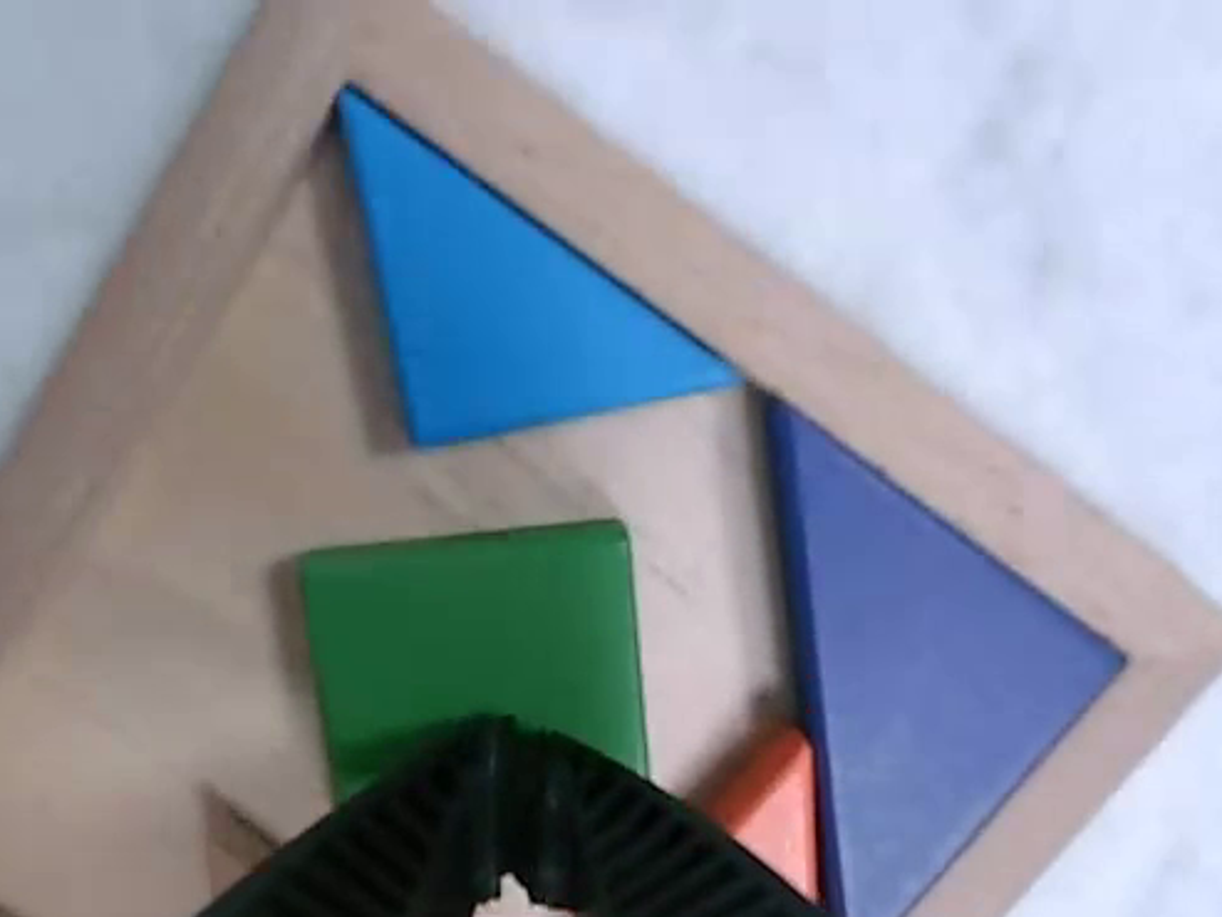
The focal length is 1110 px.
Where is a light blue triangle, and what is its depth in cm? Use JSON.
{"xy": [501, 298], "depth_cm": 10.9}
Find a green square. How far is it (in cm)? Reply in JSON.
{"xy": [477, 645], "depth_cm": 11.8}
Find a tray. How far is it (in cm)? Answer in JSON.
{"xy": [130, 571], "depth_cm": 12.2}
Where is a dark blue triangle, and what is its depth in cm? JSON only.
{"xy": [920, 655], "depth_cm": 11.8}
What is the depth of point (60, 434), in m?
0.12
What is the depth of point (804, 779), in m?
0.12
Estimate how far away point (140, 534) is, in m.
0.12
